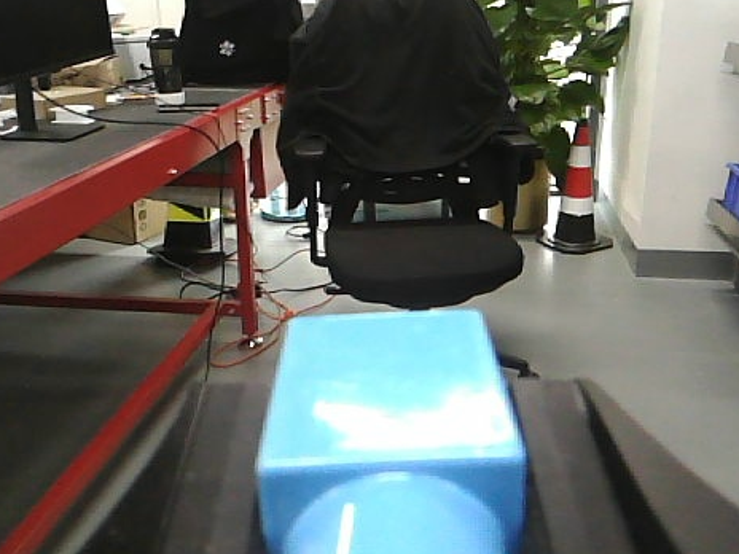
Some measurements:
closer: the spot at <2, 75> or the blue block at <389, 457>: the blue block at <389, 457>
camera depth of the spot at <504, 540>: 9 cm
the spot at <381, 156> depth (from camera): 222 cm
